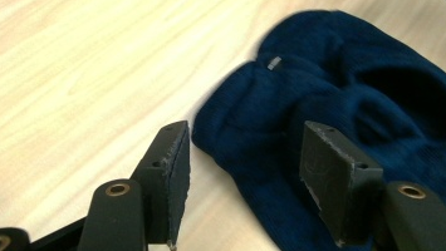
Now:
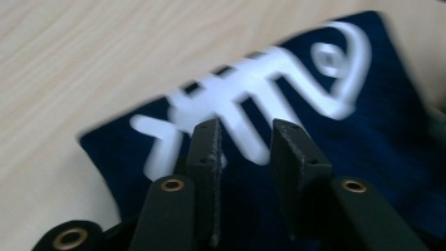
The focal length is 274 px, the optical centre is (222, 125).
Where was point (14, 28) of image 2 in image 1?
[204, 59]
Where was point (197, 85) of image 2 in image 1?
moved
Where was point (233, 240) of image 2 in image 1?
out of view
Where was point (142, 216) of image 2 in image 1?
on the gripper
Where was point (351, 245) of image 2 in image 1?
on the gripper
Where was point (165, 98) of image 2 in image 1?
moved
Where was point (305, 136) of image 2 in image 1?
on the gripper
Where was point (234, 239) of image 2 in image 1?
out of view
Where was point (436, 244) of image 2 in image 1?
on the gripper
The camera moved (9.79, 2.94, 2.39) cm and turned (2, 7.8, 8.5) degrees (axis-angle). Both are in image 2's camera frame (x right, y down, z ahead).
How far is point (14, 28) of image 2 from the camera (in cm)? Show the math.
Match in image 1: (204, 59)
Lens distortion: small
Without the rotation = (204, 59) rotated by (-2, -7.8, -8.5) degrees = (157, 74)
Parallax in x = 157 - 14 = 143 px
Pixels from centre = 157 - 222 = -65 px
Depth = (focal length · move right - pixels from centre · move ahead) / parallax = (274 · 9.79 - (-65) · 2.39) / 143 = (2682.46 - (-155.35)) / 143 = 2837.81 / 143 = 19.8 cm
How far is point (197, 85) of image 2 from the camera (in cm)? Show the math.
Match in image 1: it moved, so can't triangulate
Depth by eye ≈ 14.9 cm
